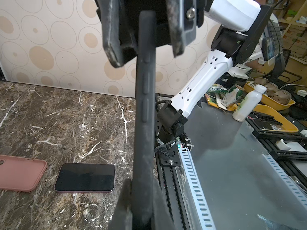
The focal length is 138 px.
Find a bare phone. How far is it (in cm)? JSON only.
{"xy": [85, 177], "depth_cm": 37.2}
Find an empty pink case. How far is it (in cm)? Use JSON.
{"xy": [6, 172], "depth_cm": 35.0}
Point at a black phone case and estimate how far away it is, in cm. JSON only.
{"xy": [145, 111], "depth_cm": 7.1}
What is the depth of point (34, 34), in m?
0.581
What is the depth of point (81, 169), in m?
0.385
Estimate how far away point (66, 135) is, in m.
0.463
